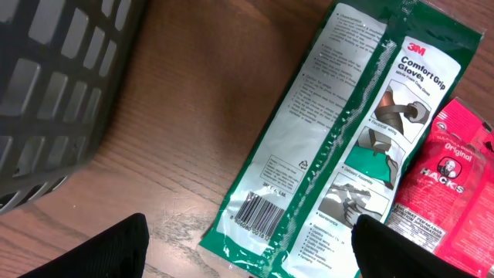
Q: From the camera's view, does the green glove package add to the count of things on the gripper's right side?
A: yes
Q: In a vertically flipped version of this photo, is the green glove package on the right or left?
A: right
